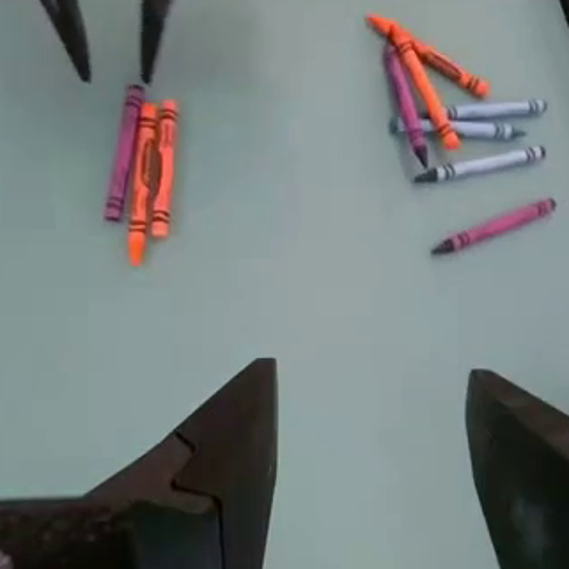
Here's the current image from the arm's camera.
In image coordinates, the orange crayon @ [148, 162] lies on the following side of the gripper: left.
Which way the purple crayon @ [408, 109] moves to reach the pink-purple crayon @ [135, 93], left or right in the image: left.
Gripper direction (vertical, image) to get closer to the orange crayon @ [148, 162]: up.
